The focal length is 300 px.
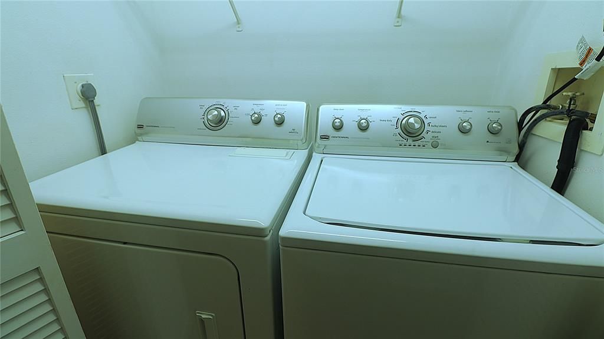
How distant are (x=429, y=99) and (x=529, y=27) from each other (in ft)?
1.35

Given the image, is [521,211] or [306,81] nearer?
[521,211]

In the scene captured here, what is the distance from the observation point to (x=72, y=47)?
1.07 metres

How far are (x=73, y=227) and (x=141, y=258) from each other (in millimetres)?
200

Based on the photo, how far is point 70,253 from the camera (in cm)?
82

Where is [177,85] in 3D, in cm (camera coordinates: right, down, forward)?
(-64, -44, 154)

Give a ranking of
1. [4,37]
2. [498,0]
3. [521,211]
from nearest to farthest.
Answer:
[521,211] < [4,37] < [498,0]

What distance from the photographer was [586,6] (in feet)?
2.69

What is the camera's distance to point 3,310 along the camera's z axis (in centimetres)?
56

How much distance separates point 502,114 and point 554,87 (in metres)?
0.16

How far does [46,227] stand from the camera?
0.80 meters

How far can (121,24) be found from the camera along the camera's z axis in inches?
50.5

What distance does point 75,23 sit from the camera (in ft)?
3.52

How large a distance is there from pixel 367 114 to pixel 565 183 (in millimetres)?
625

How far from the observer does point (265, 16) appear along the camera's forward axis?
132 centimetres

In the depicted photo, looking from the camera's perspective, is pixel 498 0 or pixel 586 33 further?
pixel 498 0

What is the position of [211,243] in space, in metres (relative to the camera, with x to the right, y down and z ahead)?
(-0.21, 0.18, 0.71)

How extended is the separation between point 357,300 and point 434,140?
66cm

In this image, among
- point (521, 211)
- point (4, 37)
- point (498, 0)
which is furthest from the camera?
point (498, 0)

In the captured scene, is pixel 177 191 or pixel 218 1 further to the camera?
pixel 218 1

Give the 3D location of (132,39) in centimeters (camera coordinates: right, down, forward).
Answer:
(-76, -58, 134)

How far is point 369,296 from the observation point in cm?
66

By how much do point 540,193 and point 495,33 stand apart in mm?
741
